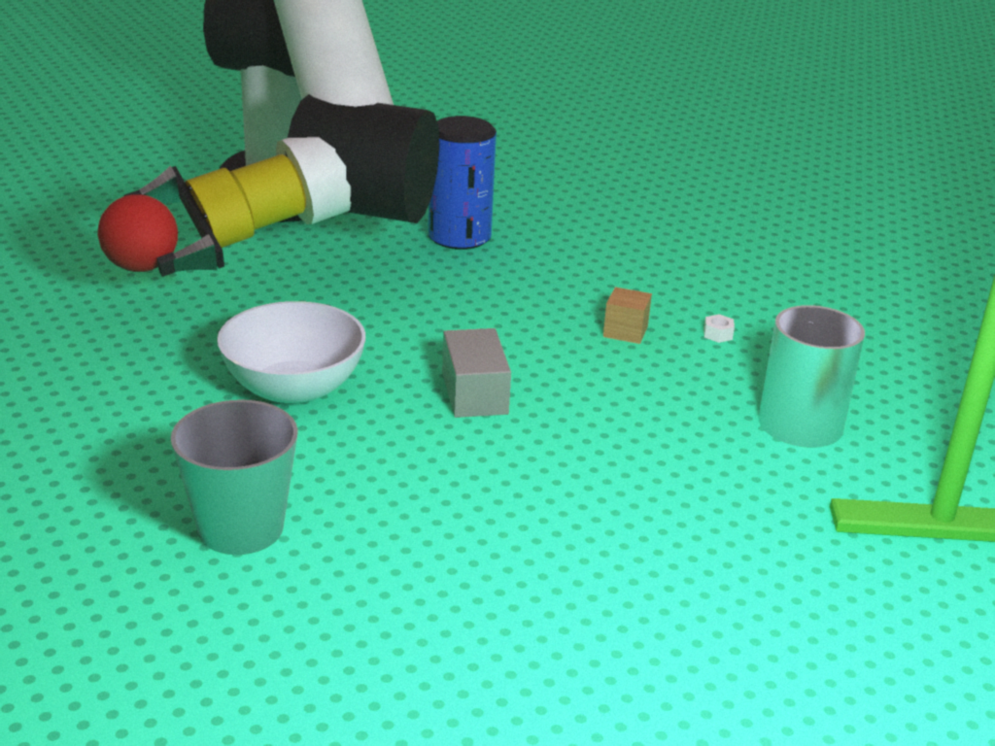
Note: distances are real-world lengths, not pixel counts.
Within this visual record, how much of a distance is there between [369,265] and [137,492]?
1.346 ft

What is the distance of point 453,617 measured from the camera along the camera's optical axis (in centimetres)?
89.2

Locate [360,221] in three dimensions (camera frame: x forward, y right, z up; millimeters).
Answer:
(1409, -144, 159)

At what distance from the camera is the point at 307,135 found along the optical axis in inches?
46.89

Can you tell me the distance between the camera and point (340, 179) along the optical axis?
3.892ft

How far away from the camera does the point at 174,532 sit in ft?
3.133

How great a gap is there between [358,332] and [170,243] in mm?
181

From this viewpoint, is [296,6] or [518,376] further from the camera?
[296,6]

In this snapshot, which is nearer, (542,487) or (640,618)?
(640,618)

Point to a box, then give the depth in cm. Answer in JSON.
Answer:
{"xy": [476, 372], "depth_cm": 108.0}

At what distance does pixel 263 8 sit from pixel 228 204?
256 mm

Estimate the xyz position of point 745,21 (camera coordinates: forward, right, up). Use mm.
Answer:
(2096, 390, 551)

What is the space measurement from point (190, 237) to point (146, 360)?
24.4 centimetres

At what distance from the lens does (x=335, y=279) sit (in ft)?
4.254

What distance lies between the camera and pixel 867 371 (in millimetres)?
1193

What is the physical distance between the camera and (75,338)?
1.179 metres

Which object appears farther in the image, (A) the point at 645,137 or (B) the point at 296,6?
(A) the point at 645,137

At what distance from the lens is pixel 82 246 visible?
1.332m

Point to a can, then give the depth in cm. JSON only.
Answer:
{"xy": [463, 184], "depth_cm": 132.2}
